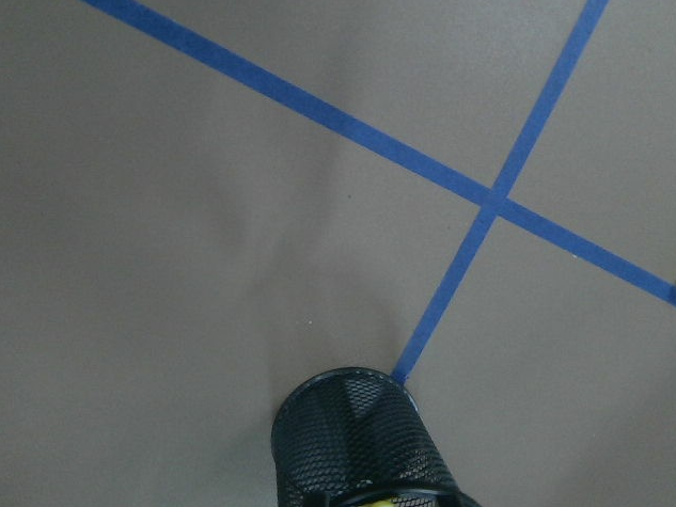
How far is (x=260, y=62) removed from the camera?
0.220m

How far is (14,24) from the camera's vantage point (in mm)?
202

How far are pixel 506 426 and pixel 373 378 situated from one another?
0.302ft

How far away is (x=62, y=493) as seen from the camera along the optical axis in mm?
255

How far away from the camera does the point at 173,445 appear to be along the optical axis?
0.258 meters

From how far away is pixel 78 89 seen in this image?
8.32 inches

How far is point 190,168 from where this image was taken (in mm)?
226

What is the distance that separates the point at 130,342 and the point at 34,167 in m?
0.091

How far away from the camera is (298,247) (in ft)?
0.796

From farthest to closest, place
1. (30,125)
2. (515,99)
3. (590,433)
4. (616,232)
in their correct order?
(590,433) → (616,232) → (515,99) → (30,125)

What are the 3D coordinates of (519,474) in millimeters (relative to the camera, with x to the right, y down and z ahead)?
(110, 134, 298)

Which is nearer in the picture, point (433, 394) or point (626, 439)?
point (433, 394)

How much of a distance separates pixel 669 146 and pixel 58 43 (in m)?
0.300

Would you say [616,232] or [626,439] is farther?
[626,439]

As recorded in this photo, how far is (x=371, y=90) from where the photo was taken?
230 millimetres

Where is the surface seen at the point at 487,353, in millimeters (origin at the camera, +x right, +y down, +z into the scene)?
(83, 56, 274)

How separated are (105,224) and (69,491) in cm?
14.3

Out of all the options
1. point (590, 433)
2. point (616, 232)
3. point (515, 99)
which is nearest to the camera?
point (515, 99)

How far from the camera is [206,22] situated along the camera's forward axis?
0.697 feet

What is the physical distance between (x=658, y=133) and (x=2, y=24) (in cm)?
31.3

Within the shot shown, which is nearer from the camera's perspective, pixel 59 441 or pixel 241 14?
pixel 241 14

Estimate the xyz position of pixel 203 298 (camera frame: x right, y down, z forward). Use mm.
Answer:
(-66, 22, 242)

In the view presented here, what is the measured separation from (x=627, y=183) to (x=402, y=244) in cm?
12.7
